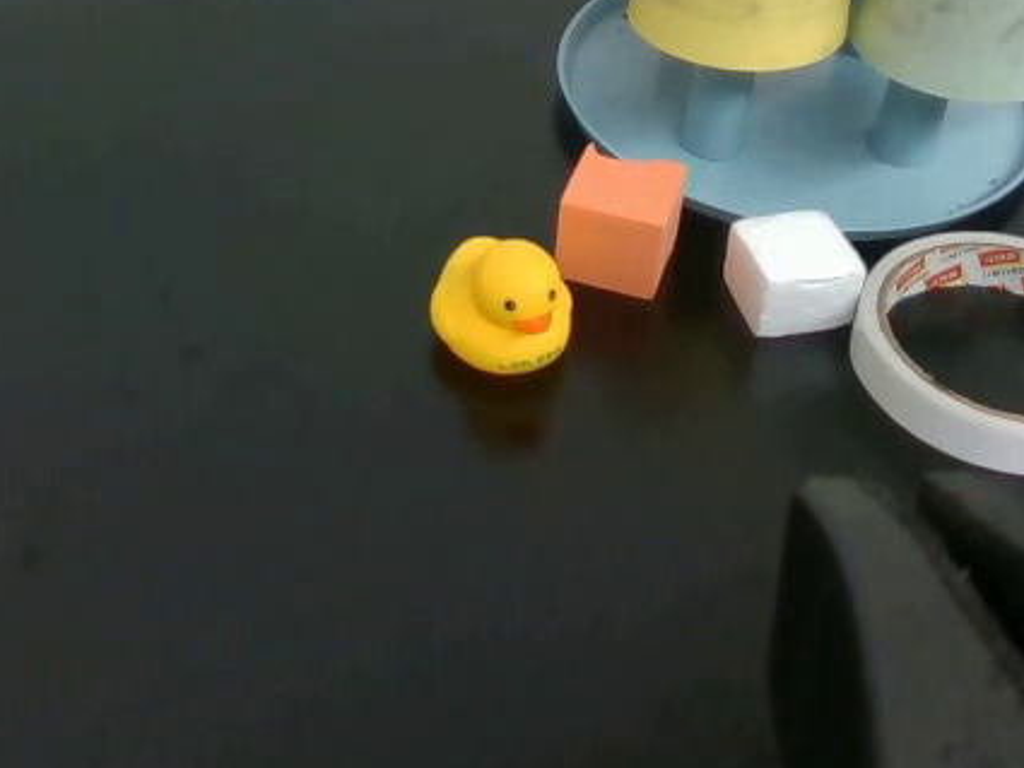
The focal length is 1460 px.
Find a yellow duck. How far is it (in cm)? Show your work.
Location: (502, 306)
Edge pixels: (432, 305), (569, 305)
Size in pixels = 569 - 432 = 137 px
Real size ≈ 4.6 cm
Distance from the camera = focal length * real size / size in pixels = 1460 * 4.6 / 137 = 49.0 cm
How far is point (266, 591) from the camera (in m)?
0.421
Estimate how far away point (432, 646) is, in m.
0.406
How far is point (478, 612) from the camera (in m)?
0.415
